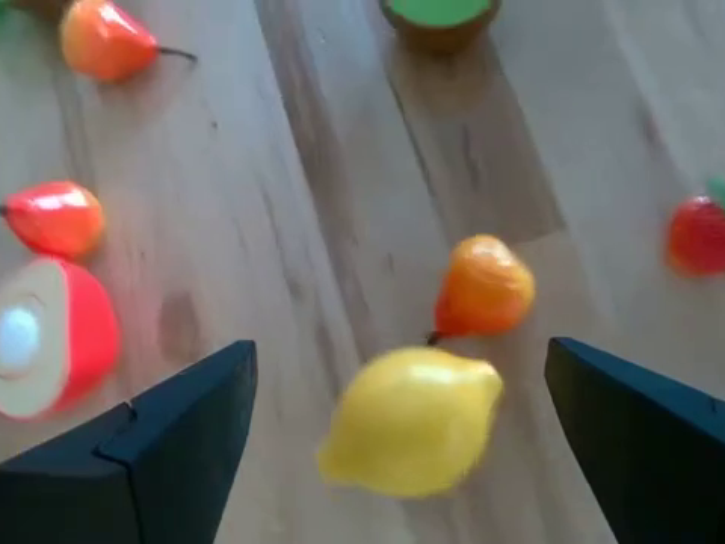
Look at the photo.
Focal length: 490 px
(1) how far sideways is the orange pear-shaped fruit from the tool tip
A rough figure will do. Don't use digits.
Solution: Right twenty-seven millimetres.
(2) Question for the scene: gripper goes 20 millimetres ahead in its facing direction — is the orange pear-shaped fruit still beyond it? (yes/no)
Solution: Yes.
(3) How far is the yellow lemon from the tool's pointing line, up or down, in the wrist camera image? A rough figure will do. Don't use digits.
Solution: Down thirty millimetres.
